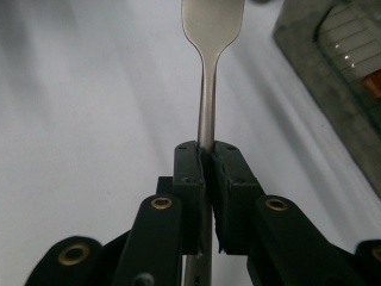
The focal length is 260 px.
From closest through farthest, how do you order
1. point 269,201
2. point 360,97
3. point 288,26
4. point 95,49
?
point 269,201 < point 360,97 < point 288,26 < point 95,49

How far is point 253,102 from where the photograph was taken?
173 mm

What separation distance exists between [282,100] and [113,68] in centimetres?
11.8

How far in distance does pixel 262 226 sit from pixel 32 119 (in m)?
0.169

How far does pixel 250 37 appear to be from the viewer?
0.188 m

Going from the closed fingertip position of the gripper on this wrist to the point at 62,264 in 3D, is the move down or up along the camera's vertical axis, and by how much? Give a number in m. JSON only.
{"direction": "down", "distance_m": 0.018}

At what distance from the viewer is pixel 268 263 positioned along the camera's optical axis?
61 mm

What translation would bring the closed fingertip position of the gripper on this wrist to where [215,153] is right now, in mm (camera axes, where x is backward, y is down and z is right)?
(22, -3, 5)

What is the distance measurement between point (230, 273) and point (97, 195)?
88 mm

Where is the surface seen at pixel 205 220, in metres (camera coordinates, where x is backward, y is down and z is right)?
(-0.089, 0.027, 0.005)

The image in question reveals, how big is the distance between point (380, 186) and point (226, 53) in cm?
12.4

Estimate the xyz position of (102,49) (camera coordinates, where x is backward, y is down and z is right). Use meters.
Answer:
(-0.187, -0.069, -0.064)

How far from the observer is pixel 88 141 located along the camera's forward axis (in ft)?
0.544

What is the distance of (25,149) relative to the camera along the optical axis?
6.47 inches

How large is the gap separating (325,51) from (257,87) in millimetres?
45

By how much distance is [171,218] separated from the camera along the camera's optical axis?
62 mm

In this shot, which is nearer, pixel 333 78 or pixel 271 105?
pixel 333 78

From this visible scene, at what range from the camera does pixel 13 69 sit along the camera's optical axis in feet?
0.599

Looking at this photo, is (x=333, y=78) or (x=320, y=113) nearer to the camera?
(x=333, y=78)

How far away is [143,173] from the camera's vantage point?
0.522 ft

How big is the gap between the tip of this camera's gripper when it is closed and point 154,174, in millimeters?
54

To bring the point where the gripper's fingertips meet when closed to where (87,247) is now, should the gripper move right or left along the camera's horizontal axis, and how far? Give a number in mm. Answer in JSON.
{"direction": "left", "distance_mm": 26}

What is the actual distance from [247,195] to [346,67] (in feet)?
0.353

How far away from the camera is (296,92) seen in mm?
175

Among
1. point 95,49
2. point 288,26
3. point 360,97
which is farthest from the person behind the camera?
point 95,49

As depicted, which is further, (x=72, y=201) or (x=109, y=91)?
(x=109, y=91)

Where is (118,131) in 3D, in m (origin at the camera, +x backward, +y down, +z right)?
(-0.167, -0.007, -0.047)
